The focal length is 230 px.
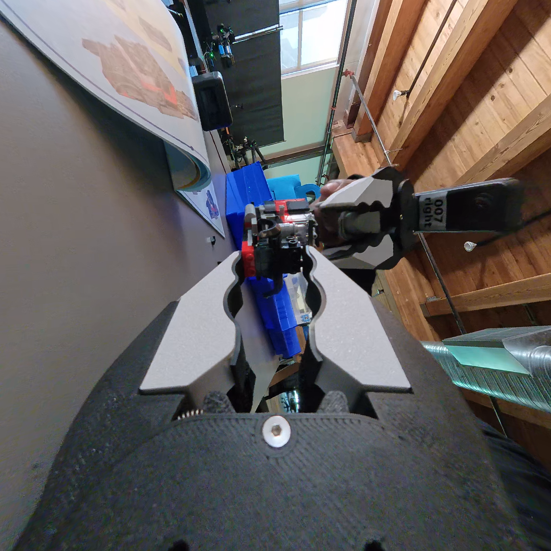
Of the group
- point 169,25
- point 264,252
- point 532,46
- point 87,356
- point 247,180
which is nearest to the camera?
point 87,356

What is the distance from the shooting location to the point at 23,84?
7.9 cm

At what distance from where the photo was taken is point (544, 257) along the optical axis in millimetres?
2196

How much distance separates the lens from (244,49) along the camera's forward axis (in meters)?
3.227

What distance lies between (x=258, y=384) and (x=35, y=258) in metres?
0.385

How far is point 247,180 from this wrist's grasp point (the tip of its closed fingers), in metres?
0.497

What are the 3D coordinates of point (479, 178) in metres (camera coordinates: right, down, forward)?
(2.046, -0.976, 2.316)

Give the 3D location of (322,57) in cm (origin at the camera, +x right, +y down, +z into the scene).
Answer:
(76.3, -351.6, 373.4)

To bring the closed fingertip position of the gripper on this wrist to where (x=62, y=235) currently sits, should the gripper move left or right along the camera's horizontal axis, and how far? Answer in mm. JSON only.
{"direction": "left", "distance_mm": 75}

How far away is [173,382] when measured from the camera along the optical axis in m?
0.064

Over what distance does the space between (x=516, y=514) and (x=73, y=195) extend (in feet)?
1.335

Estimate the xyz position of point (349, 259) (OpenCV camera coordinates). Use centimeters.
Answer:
(5.8, -1.2, 18.2)

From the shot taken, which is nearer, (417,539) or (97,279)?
(417,539)

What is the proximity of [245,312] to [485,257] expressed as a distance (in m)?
3.524

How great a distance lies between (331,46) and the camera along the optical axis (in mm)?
3622

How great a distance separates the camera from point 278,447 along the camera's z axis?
0.160 ft

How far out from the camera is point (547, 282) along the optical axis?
197.4 cm

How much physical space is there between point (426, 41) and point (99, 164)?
4.475 m

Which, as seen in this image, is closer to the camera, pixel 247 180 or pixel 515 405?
pixel 247 180

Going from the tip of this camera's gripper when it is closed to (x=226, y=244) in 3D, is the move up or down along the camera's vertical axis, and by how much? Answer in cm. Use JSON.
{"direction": "up", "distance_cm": 3.8}

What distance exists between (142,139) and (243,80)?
14.807 feet

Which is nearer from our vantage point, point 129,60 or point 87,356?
point 87,356

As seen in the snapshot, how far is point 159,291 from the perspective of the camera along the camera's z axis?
138mm

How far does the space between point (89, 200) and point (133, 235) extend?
0.029 meters

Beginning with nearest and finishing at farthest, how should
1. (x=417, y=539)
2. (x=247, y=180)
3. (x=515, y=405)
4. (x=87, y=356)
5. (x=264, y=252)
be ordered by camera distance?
(x=417, y=539), (x=87, y=356), (x=264, y=252), (x=247, y=180), (x=515, y=405)

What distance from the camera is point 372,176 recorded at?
0.639 feet

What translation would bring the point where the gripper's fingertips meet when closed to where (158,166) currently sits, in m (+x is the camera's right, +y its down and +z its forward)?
(-0.092, -0.069, 0.028)
